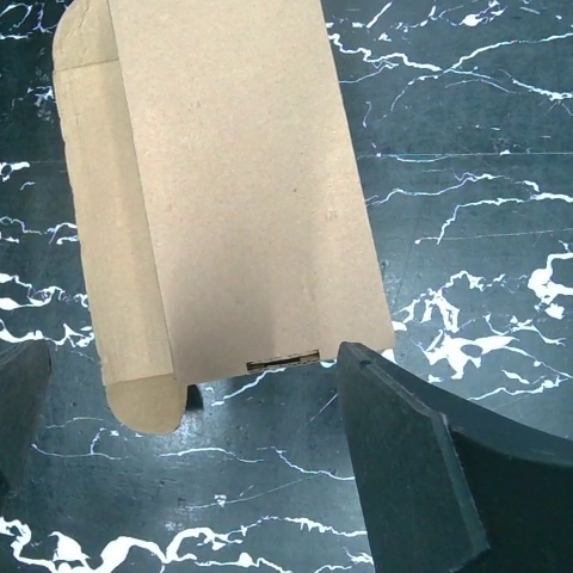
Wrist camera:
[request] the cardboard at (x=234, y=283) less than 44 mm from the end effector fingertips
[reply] No.
